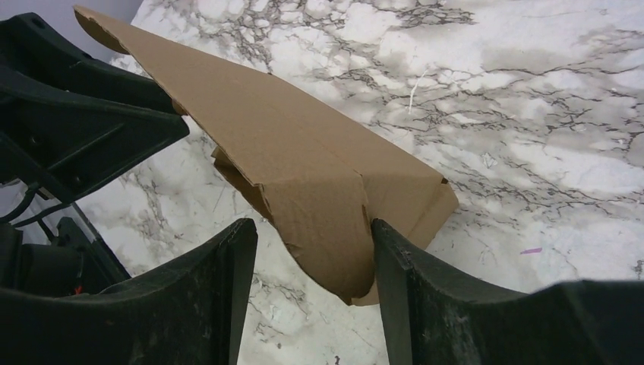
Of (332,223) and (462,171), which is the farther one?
(462,171)

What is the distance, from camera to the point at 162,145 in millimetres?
208

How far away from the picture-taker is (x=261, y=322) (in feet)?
0.93

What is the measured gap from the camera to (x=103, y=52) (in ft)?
1.91

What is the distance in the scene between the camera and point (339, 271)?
5.11 inches

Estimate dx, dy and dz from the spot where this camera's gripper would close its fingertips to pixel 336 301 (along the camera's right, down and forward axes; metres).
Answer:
(0.015, 0.072, 0.107)

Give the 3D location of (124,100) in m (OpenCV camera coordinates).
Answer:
(-0.146, -0.061, 0.240)

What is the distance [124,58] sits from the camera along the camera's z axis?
0.53 meters

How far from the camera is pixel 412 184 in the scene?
0.17 m

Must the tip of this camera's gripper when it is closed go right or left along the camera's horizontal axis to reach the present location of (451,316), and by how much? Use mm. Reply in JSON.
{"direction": "right", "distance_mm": 26}

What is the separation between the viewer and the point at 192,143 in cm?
39.1

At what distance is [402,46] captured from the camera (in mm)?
288

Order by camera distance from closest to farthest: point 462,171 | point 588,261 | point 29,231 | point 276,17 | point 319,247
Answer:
point 319,247 → point 588,261 → point 462,171 → point 276,17 → point 29,231

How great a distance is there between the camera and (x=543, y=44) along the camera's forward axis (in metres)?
0.23

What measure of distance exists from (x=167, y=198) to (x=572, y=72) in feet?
1.31

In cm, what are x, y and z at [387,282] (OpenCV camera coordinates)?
(2.1, 3.2, 10.8)

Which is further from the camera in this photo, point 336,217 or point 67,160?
point 67,160

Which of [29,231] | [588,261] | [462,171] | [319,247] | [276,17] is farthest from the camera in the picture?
[29,231]

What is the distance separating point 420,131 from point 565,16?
0.411ft

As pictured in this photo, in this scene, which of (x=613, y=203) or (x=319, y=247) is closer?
(x=319, y=247)

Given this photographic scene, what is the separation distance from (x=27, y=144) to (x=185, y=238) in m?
0.19

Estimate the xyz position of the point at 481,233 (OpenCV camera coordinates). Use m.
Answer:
(0.106, 0.033, 0.220)

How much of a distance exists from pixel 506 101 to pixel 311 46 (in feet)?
0.64

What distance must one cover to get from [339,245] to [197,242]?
0.26 meters

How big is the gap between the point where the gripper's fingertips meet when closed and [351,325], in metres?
0.13

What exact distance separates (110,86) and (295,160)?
0.609 feet

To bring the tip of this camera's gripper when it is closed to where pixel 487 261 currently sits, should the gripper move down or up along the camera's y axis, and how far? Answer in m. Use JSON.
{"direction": "down", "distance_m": 0.031}
